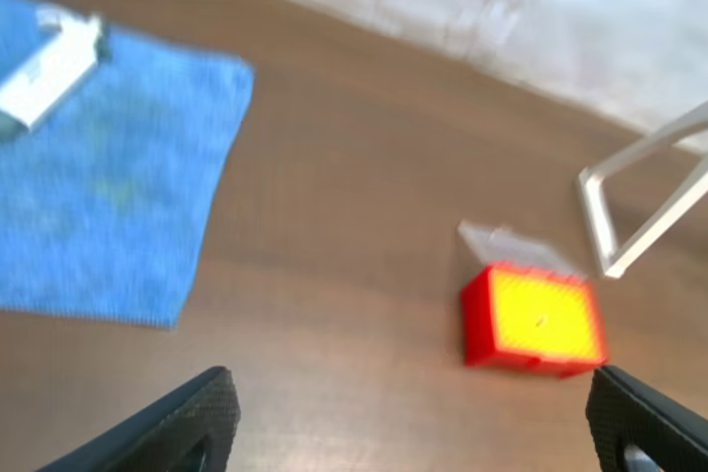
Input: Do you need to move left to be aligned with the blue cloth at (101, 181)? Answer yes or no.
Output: yes
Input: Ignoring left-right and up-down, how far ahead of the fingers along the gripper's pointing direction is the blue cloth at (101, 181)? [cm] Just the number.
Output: 25.5
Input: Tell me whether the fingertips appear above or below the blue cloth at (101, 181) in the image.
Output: below
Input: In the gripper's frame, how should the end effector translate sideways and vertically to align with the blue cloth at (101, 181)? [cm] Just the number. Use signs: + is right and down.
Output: [-27.0, 4.7]
